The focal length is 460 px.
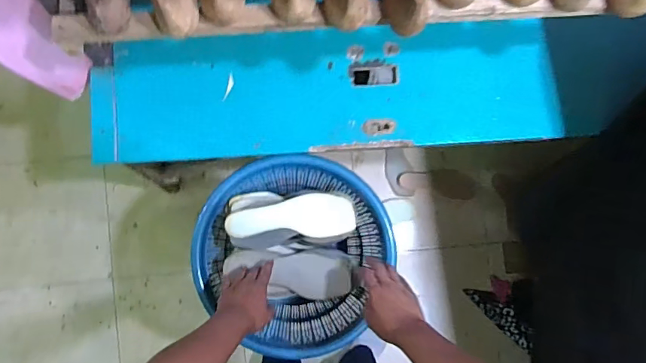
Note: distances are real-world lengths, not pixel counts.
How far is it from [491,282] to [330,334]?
739 mm

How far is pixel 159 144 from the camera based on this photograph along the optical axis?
2.843ft

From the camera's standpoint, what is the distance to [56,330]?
4.381ft

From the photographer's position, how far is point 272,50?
0.90 metres

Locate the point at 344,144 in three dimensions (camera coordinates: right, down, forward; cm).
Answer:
(3.9, -6.9, 88.6)

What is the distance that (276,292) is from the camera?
2.878 ft

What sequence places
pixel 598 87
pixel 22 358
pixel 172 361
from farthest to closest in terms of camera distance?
pixel 22 358 → pixel 598 87 → pixel 172 361

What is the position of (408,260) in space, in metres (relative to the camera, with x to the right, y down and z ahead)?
(0.273, 0.259, 1.494)

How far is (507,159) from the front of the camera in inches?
55.88

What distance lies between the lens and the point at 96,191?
1388 millimetres

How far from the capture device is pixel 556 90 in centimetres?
90.5

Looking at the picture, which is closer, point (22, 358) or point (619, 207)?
point (619, 207)

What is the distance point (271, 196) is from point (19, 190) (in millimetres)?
984

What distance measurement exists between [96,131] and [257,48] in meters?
0.34

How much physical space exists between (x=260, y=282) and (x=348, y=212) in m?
0.22

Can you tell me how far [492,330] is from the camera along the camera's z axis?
1422 millimetres

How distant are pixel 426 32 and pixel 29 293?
1.35 metres

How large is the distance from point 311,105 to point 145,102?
31.6cm

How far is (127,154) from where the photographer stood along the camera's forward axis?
85.1 cm

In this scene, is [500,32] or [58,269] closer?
[500,32]

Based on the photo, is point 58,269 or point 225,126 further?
point 58,269

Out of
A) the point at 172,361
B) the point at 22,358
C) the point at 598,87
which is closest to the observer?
the point at 172,361

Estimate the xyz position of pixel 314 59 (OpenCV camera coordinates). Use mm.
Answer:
(-19, -230, 898)
